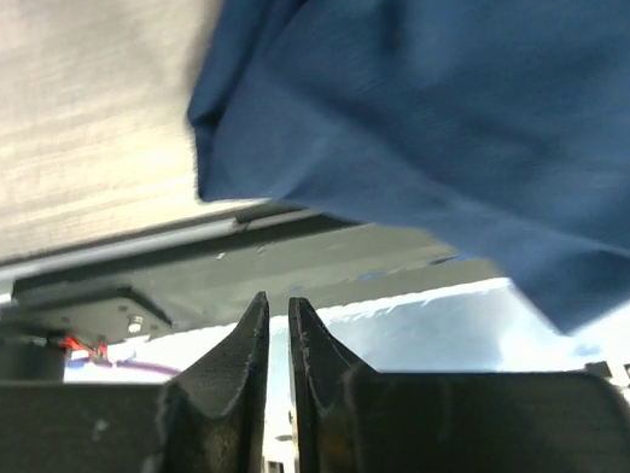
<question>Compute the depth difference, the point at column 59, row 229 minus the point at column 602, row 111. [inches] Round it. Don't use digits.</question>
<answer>Four inches</answer>
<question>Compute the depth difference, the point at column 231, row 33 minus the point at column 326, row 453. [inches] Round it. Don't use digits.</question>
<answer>Three inches</answer>
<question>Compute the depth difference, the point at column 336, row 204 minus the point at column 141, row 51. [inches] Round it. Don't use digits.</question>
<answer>Two inches</answer>
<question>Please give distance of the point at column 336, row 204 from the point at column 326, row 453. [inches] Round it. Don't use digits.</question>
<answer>Six inches</answer>
